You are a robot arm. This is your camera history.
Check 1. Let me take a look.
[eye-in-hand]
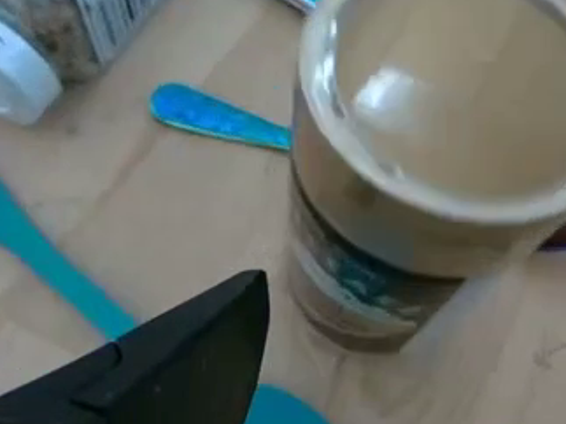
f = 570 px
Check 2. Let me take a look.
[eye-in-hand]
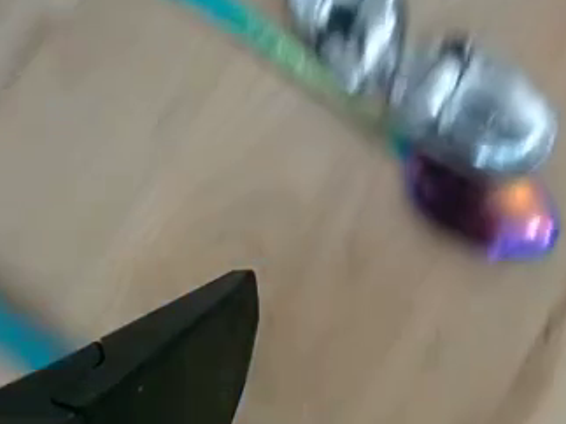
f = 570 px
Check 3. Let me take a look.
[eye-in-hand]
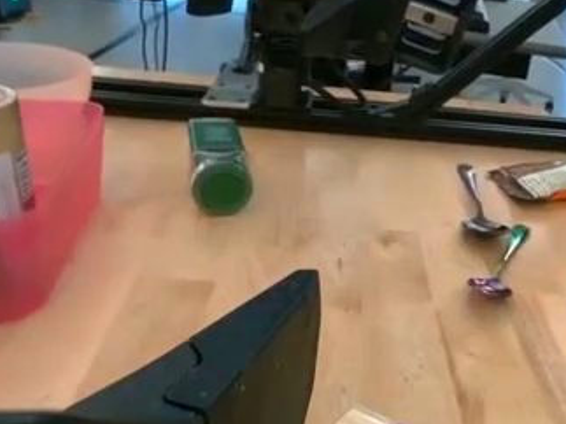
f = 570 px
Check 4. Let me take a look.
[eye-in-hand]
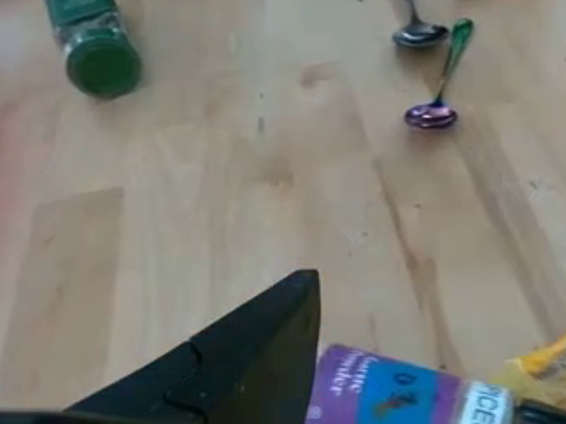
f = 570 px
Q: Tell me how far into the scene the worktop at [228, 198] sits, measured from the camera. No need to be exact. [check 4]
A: around 32 cm
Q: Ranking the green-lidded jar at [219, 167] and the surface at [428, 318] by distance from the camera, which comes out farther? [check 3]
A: the green-lidded jar at [219, 167]
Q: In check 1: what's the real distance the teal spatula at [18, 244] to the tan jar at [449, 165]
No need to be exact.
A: around 15 cm
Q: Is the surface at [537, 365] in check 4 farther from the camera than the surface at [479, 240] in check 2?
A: yes
